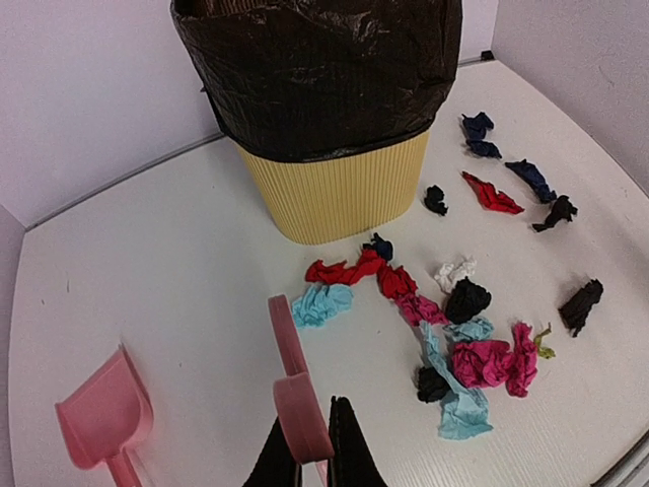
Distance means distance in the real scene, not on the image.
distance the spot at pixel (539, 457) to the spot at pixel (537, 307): 17.3cm.
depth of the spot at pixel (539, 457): 25.5cm.
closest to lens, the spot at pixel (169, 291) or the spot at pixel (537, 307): The spot at pixel (537, 307).
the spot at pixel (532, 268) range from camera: 37.4cm.
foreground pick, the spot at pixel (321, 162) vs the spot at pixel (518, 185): The spot at pixel (321, 162).
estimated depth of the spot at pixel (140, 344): 39.0cm.
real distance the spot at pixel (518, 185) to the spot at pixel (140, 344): 57.0cm.
